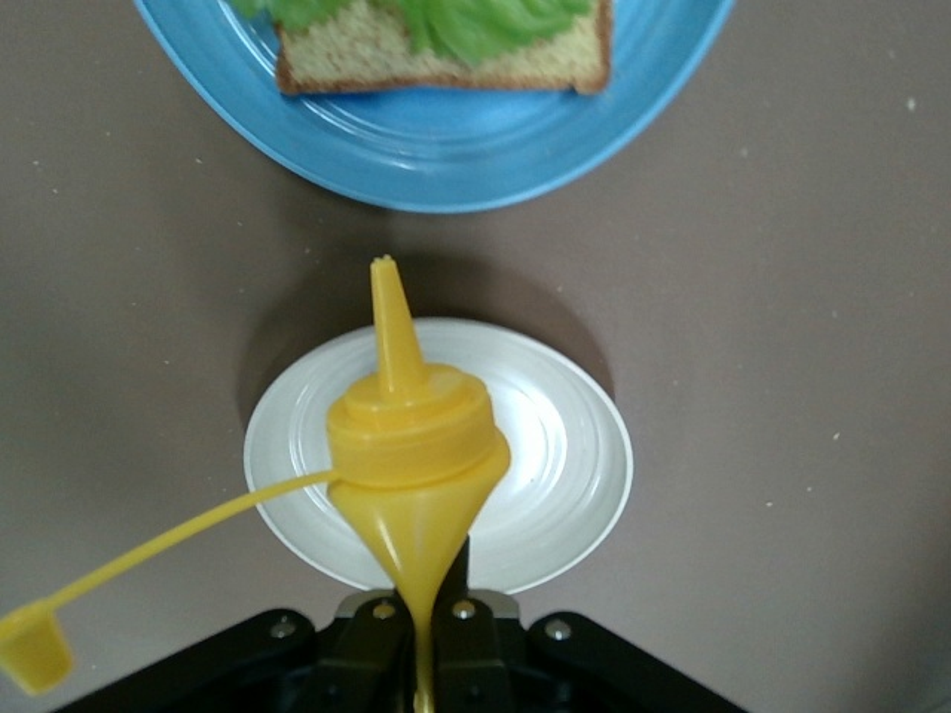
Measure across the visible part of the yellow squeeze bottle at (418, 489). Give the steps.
True span ≈ 3.4 cm
Opposite edges: (333, 464), (481, 508)
Span in pixels = √((481 − 333)² + (508 − 464)²) = 154 px
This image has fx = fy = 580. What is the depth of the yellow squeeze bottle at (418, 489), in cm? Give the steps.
Distance from the camera = focal length × true span / span in pixels = 580 × 3.4 / 154 = 12.8 cm
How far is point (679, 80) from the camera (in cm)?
18.9
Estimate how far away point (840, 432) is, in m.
0.32
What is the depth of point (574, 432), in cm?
30.1
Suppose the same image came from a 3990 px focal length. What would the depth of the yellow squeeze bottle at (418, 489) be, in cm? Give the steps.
Distance from the camera = focal length × true span / span in pixels = 3990 × 3.4 / 154 = 88.1 cm
